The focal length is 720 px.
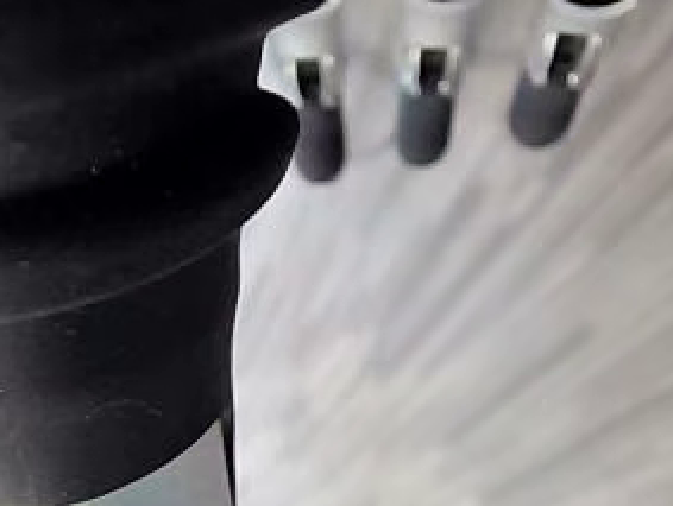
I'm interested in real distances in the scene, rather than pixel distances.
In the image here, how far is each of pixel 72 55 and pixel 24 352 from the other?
28mm

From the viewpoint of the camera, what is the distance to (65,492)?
2.72 inches

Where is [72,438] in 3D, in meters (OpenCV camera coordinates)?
(-0.024, 0.017, 0.067)

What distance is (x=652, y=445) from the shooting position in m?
0.754

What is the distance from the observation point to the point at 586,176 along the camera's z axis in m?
0.716

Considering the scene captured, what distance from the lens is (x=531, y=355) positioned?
34.03 inches

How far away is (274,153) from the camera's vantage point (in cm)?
6.7

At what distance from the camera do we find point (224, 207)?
0.060 m

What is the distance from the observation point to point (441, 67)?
0.559 ft

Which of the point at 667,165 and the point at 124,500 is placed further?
the point at 667,165

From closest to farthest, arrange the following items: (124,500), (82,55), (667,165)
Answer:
(82,55) < (124,500) < (667,165)

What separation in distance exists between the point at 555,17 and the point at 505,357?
0.788m

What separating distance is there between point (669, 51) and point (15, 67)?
657 mm

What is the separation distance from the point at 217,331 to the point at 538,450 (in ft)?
2.976

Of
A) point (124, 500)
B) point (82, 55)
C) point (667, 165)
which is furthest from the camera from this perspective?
point (667, 165)

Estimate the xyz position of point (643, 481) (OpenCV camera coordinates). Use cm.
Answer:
(33.8, 25.0, 77.9)

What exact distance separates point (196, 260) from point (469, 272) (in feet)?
2.857

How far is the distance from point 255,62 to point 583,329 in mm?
778

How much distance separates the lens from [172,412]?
7.1cm

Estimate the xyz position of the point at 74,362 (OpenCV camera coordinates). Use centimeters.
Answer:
(-2.2, 0.9, 6.2)

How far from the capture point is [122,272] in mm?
55
